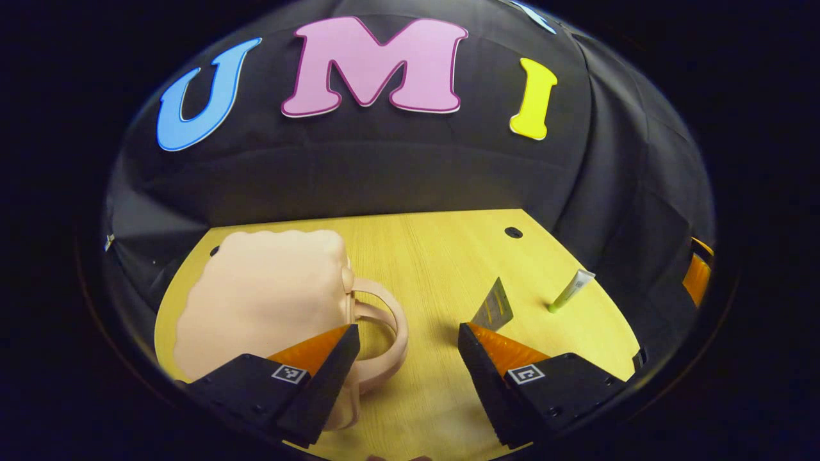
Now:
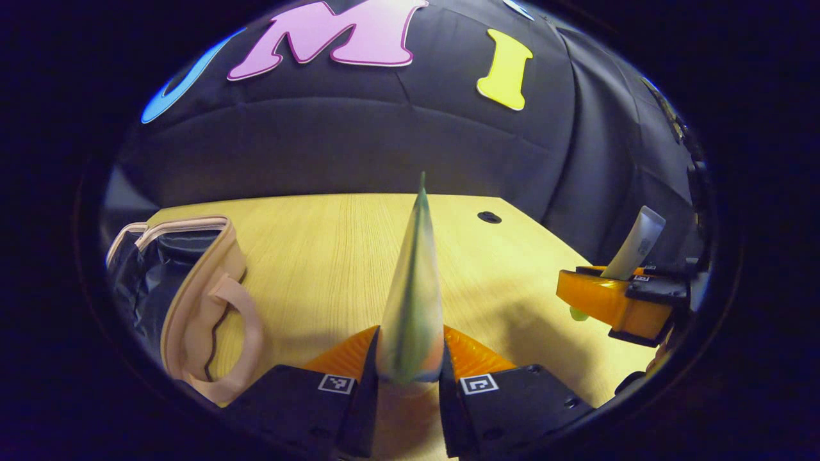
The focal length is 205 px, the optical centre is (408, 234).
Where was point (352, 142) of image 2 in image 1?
[411, 176]
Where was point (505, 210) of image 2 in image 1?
[526, 225]
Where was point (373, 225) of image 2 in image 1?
[433, 242]
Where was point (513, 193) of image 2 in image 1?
[531, 205]
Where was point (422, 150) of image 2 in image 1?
[464, 180]
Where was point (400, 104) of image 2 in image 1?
[449, 146]
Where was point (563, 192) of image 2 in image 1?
[573, 202]
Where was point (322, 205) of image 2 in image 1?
[388, 224]
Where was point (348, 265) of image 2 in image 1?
[426, 274]
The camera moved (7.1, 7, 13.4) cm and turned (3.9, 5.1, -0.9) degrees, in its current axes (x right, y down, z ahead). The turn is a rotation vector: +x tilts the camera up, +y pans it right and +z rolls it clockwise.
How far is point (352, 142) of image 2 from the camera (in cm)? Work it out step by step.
Match in image 1: (411, 176)
Lens distortion: too large to triangulate
Depth by eye: about 33.0 cm
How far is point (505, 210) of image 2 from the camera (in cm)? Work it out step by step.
Match in image 1: (526, 225)
Lens distortion: too large to triangulate
Depth by eye: about 46.8 cm
